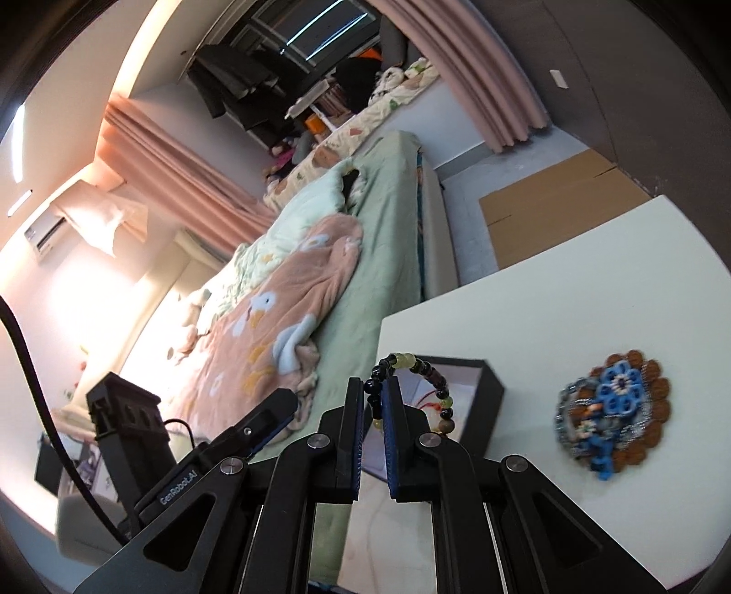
measured depth of point (605, 276):
20 cm
point (189, 364) z-depth:
117 cm
depth at point (130, 350):
146 cm
sensor-to-point (490, 171) distance:
128 cm
distance from camera to point (468, 402):
24 cm
point (468, 402) to point (605, 276) straight line:
19 cm
